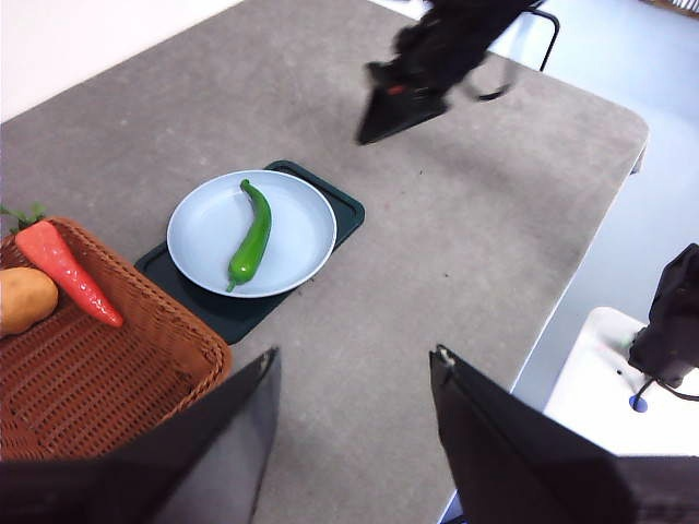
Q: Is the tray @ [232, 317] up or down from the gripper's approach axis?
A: down
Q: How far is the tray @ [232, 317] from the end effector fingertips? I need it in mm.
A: 441 millimetres
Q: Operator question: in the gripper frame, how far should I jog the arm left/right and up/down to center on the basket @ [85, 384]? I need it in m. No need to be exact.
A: 0.26 metres left, 0.21 metres down
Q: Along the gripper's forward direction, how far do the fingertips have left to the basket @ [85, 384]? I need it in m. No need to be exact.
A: 0.30 metres
